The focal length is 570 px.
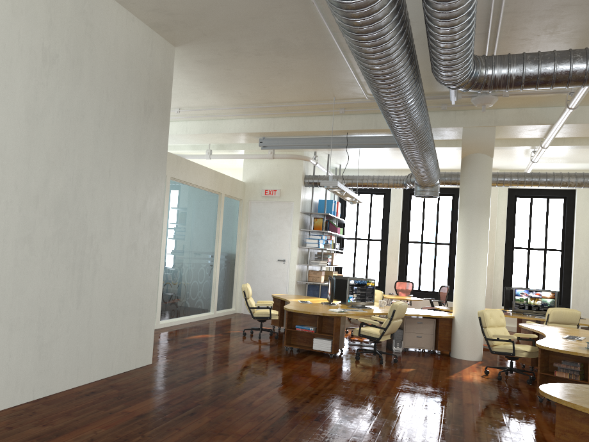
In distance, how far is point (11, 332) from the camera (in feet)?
16.1

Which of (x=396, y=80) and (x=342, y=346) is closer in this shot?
(x=396, y=80)

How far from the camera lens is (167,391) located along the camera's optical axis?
6211 millimetres

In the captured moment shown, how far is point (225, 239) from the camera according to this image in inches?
564

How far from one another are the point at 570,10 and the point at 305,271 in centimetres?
1002

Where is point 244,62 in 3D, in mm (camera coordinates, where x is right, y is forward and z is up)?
(-739, 8493, 2355)

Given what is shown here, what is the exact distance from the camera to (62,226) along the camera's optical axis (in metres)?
5.58

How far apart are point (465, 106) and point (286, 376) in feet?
19.3

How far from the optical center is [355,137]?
1191 cm

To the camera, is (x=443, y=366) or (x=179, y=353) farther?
(x=443, y=366)

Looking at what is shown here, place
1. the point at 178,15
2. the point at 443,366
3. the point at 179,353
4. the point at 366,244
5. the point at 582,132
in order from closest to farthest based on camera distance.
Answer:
the point at 178,15 < the point at 179,353 < the point at 443,366 < the point at 582,132 < the point at 366,244

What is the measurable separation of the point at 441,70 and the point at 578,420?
304 centimetres

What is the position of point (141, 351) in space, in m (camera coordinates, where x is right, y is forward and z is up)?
(-2.01, 7.30, -1.74)

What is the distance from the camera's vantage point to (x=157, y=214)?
7.58m

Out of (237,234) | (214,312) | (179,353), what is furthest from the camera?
(237,234)

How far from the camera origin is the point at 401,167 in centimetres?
1759

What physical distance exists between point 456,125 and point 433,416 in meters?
5.99

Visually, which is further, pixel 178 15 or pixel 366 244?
pixel 366 244

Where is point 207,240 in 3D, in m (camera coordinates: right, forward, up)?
(-2.03, 13.27, -0.46)

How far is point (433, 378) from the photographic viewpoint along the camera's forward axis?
8.76 metres

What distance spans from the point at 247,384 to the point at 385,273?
38.0ft

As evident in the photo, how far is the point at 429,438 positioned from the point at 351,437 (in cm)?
79

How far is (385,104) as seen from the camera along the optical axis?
6.52 m
